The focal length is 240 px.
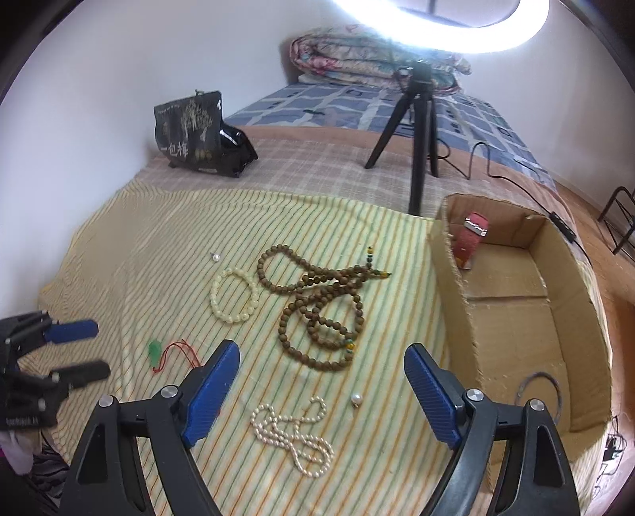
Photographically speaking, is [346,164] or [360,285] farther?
[346,164]

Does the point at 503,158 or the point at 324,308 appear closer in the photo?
the point at 324,308

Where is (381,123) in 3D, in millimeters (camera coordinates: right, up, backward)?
(158, 388, -518)

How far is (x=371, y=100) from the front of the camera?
646 mm

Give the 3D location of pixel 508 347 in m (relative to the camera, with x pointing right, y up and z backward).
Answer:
(0.181, -0.068, -0.174)

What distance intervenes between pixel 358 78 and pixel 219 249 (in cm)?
99.3

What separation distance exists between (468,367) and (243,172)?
1.325 feet

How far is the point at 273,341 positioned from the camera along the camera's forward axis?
204mm

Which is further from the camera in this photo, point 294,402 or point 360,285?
point 360,285

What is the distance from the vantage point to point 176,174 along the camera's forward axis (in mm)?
397

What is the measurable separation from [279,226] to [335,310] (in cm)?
12.5

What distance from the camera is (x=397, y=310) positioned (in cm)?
21.3

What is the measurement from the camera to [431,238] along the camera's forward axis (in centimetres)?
23.9

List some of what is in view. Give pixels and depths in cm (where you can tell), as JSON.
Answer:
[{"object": "lit ring light", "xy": [496, 40]}, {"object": "black tripod", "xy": [417, 131], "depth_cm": 23.5}, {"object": "folded floral quilt", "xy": [357, 48]}, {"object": "cream-coloured bead bracelet", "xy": [234, 294]}, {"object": "silver clasp", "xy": [476, 226], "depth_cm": 18.5}, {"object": "heaped white pearl necklace", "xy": [294, 437]}]

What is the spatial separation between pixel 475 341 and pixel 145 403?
0.173 meters

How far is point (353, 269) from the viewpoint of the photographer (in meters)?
0.234

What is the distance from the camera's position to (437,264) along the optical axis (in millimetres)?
217

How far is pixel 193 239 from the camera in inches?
11.10
